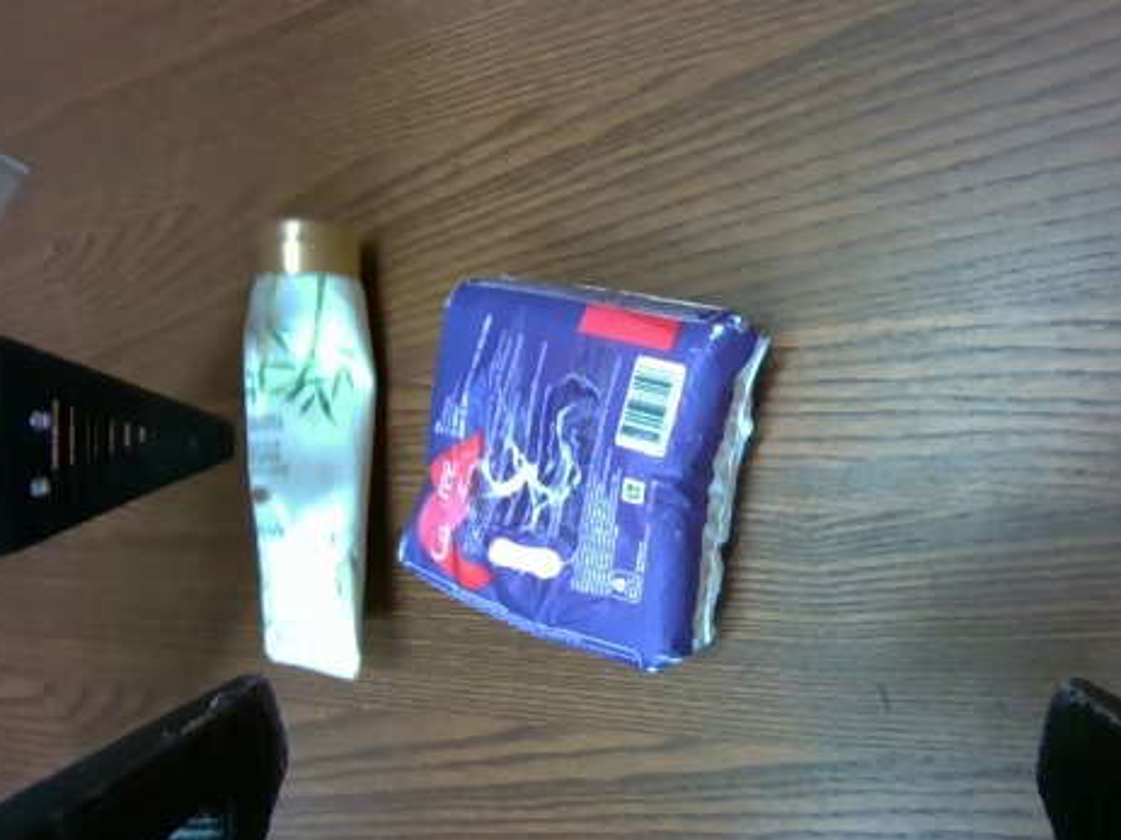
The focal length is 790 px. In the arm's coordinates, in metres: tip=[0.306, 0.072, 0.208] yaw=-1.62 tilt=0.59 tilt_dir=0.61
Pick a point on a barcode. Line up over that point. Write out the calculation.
Barcode: at (654, 388)
Going straight down, the gripper lands at: (878, 543)
Offset right in the picture ≈ -0.070 m
Offset up in the picture ≈ 0.056 m
Picture right, in the arm's axes = (cos(yaw), sin(yaw)) = (cos(-1.62), sin(-1.62)) = (-0.049, -0.999)
Picture up, in the arm's axes = (-sin(yaw), cos(yaw)) = (0.999, -0.049)
Move = offset right × picture right + offset up × picture up = -0.070 × (-0.049, -0.999) + 0.056 × (0.999, -0.049) = (0.059, 0.067) m
Target = tip + move = (0.306, 0.072) + (0.059, 0.067) = (0.365, 0.139) m
Distance to move = √(0.059² + 0.067²) = 0.089 m
Lined up before moving (within 0.02 m)? 0.089 ≥ 0.02, so no
